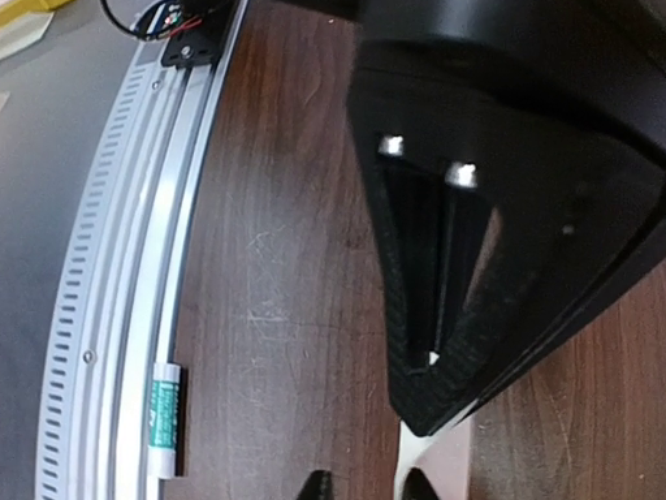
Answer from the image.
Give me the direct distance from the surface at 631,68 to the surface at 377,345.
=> 26.5 centimeters.
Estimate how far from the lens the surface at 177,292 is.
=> 32.8 centimeters.
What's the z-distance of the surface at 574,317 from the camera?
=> 7.2 centimeters.
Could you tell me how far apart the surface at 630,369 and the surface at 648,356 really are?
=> 1.9 centimeters.
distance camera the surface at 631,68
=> 3.8 centimeters.
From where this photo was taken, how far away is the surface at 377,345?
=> 29.0 centimeters.
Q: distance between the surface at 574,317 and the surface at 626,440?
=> 25.3 centimeters.
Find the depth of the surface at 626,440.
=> 23.4 centimeters.
